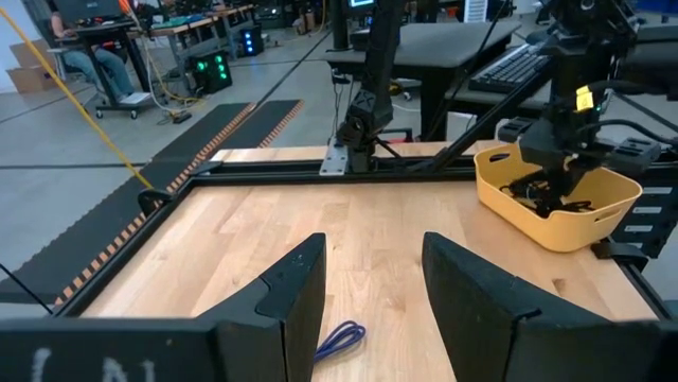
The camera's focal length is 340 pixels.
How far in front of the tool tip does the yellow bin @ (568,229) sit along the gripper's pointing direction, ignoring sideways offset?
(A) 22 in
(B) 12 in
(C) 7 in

B

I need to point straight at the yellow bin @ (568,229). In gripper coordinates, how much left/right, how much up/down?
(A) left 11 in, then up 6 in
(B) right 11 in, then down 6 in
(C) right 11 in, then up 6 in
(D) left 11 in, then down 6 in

B

